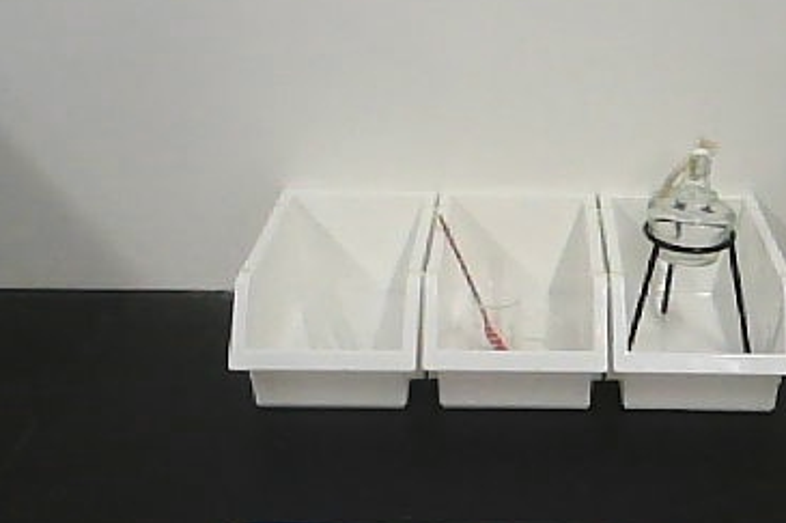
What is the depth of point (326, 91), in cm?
101.2
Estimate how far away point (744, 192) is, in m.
1.044
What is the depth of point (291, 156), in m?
1.041
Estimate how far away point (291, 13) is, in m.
0.984
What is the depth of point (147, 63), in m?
1.009
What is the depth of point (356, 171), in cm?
105.0
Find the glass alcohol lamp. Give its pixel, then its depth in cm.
(694, 231), 94.1 cm
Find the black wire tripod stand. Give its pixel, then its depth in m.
(655, 244), 1.047 m
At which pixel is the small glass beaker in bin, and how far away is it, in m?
(498, 308), 1.044 m
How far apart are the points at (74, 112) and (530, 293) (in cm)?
48.5
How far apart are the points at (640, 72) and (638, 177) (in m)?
0.107
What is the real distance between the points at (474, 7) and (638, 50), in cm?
15.8
